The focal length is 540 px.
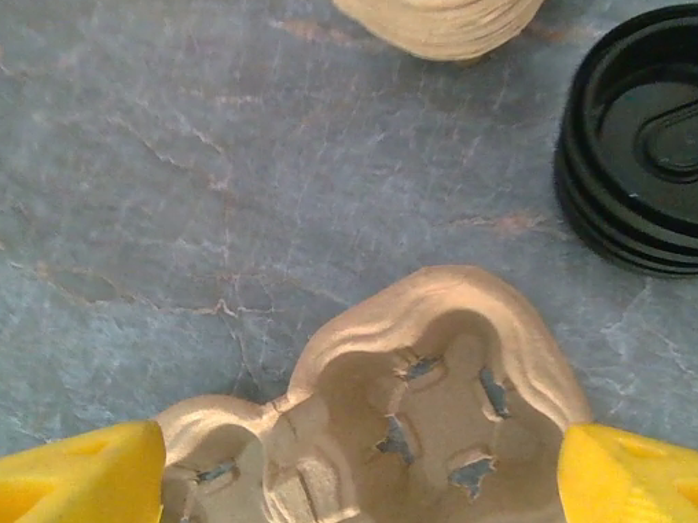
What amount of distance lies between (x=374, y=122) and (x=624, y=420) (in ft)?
0.592

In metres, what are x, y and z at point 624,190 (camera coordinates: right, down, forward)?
(0.088, -0.023, 0.167)

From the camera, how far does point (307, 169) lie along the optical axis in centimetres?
28.5

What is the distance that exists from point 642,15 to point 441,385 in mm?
165

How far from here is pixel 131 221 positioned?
0.311m

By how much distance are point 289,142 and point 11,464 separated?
9.29 inches

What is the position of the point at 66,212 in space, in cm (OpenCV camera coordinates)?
(-17.1, -3.0, 32.7)

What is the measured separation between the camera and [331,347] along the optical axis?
21.7cm

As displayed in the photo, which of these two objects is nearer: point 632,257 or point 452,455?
point 632,257

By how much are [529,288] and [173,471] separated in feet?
0.597

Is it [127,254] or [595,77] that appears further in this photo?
[127,254]

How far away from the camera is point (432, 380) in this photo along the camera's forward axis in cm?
23.9

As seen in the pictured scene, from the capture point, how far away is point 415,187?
0.868 feet

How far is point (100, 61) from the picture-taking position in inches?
13.60

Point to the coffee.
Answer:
(679, 143)

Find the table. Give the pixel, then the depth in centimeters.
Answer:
[124,169], 32.1 centimeters

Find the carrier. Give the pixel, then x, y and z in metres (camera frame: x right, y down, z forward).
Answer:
(411, 431), at (0.028, 0.075, 0.239)

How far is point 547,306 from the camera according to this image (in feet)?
0.772

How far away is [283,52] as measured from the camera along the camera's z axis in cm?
30.5
